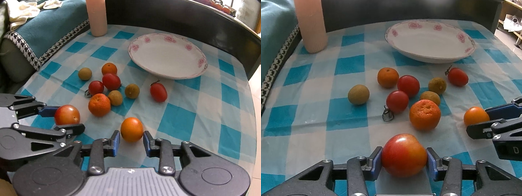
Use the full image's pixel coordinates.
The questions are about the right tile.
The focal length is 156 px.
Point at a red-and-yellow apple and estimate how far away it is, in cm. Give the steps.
Location: (403, 155)
Opposite edges: (389, 140), (417, 173)
Size in the image = √((417 - 389)² + (173 - 140)²) = 43 px
Real size ≈ 3.6 cm
Distance = focal length · real size / size in the image = 156 · 3.6 / 43 = 13.1 cm
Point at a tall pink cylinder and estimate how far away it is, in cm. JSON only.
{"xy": [309, 13], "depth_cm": 21.2}
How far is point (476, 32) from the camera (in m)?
0.372
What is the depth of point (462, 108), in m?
0.204
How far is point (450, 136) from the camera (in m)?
0.179
